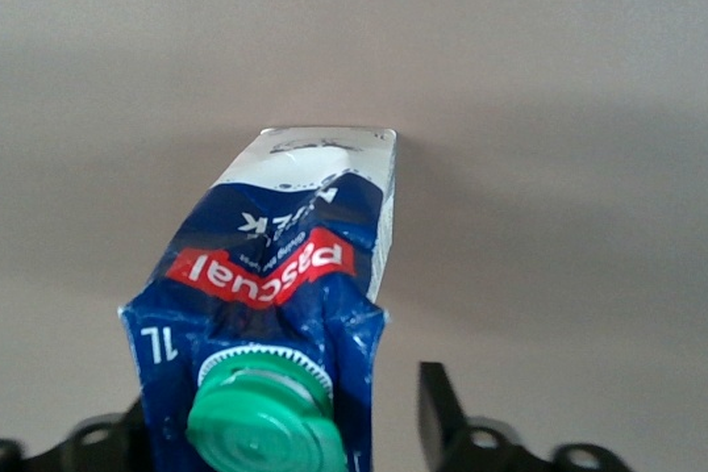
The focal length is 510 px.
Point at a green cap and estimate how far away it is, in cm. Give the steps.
Pixel: (262, 426)
Edge pixels: (188, 422), (332, 422)
Apparent span = 332 − 188 = 144 px
Real span ≈ 3.1 cm
Depth = focal length × real span / apparent span = 510 × 3.1 / 144 = 11.0 cm
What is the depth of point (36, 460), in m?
0.110
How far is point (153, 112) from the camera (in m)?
0.285
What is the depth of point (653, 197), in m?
0.280
